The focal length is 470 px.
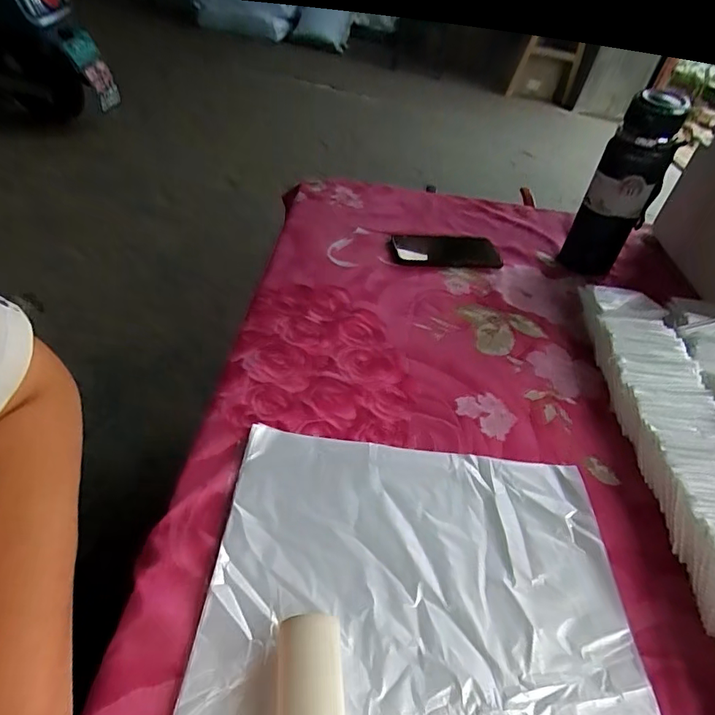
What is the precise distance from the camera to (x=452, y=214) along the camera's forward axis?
77.0 centimetres

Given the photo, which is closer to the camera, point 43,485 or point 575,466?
point 43,485

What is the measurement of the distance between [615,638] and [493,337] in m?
0.33

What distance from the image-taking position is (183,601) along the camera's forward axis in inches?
13.20

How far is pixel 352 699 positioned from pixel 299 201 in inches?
26.80

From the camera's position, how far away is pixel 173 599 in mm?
336

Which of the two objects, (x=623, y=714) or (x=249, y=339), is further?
(x=249, y=339)

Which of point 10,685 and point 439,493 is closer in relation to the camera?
point 10,685

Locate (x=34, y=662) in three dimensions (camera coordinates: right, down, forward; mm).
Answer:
(-169, 160, 249)

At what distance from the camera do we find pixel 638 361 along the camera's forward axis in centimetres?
51.7

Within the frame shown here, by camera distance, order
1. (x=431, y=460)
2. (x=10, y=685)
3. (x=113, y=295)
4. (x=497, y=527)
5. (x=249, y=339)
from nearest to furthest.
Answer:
1. (x=10, y=685)
2. (x=497, y=527)
3. (x=431, y=460)
4. (x=249, y=339)
5. (x=113, y=295)

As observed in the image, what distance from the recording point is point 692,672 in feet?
1.11

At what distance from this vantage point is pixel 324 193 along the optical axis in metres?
0.78

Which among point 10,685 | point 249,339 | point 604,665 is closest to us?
point 10,685

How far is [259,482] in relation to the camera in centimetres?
40.3

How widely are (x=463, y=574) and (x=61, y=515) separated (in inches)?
11.17

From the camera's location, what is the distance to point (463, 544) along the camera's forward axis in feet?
1.26

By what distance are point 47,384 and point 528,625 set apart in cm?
37.1

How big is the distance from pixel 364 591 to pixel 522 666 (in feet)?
0.39

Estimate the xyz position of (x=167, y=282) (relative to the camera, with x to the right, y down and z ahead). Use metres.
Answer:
(-0.695, -0.273, 1.740)

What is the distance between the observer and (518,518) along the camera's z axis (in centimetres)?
40.7

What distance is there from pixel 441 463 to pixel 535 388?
0.16m

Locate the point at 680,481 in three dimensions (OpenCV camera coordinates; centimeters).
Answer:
(27.8, 10.7, 40.8)
